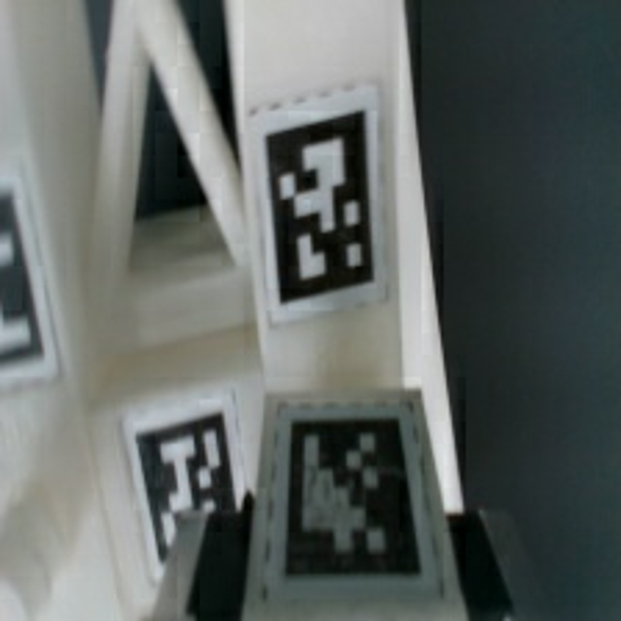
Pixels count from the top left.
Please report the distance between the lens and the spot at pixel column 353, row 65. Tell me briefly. The camera is separated from the spot at pixel column 353, row 65 by 3.5 in.
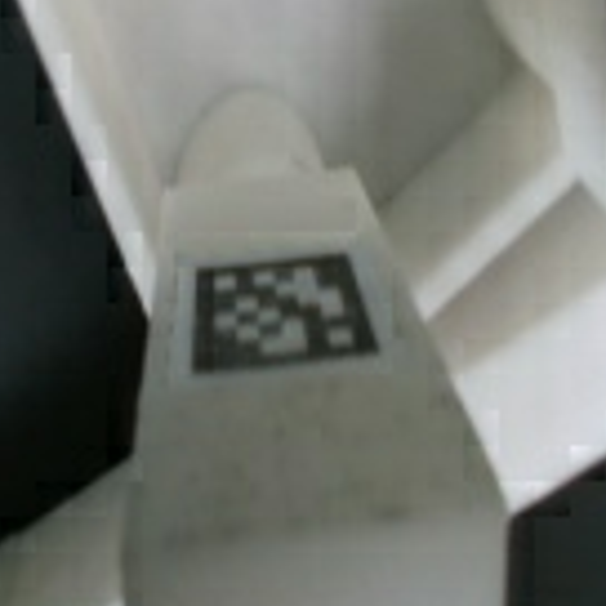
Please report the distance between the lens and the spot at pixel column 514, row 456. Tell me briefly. The camera is separated from the spot at pixel column 514, row 456 by 5.1 in.
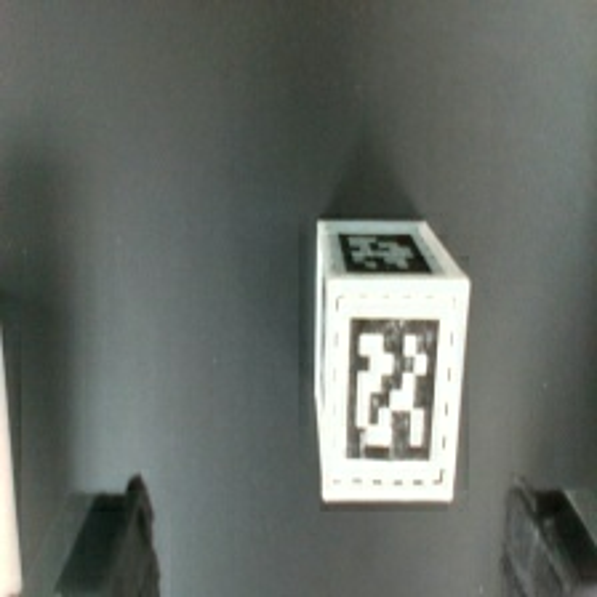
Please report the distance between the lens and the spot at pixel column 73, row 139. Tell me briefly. The camera is separated from the spot at pixel column 73, row 139 by 4.4 in.
